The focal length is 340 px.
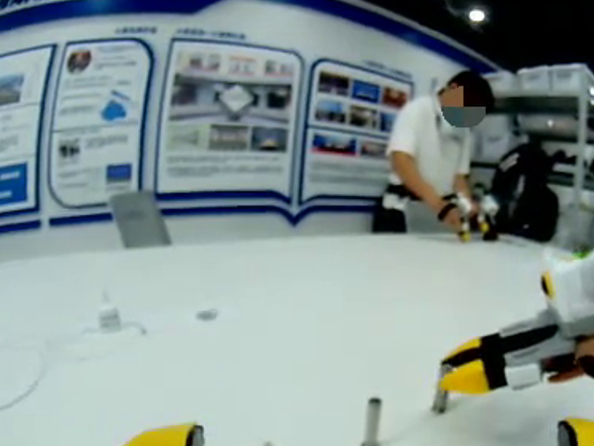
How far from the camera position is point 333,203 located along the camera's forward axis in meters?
2.600

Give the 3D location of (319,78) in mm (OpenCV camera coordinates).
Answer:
(119, -1081, 2377)

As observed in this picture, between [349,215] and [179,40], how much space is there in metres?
1.869

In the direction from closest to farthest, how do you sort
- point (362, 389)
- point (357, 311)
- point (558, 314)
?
1. point (558, 314)
2. point (362, 389)
3. point (357, 311)

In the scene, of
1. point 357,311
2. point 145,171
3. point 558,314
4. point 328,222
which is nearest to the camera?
point 558,314

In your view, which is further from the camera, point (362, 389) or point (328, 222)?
point (328, 222)

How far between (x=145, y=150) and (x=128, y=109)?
0.307m

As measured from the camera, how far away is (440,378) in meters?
0.283

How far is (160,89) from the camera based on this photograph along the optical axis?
1.958 m

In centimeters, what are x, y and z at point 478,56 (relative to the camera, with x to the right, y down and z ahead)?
(182.9, -190.8, 298.9)

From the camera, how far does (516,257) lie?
3.545 feet

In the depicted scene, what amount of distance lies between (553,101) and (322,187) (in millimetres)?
1928

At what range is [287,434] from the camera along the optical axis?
0.276 metres

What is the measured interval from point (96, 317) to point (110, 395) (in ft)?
0.791

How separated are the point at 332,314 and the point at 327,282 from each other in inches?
6.71

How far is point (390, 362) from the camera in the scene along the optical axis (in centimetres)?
40.3

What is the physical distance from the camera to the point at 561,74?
1.779 metres

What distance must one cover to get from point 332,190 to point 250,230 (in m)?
0.691

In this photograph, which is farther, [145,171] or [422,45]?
[422,45]

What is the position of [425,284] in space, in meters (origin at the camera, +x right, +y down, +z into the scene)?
(0.298, 0.141, 0.733)

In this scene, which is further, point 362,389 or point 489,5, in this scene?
point 489,5

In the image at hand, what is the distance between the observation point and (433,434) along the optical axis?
260 mm

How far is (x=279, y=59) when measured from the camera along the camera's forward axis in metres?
2.237
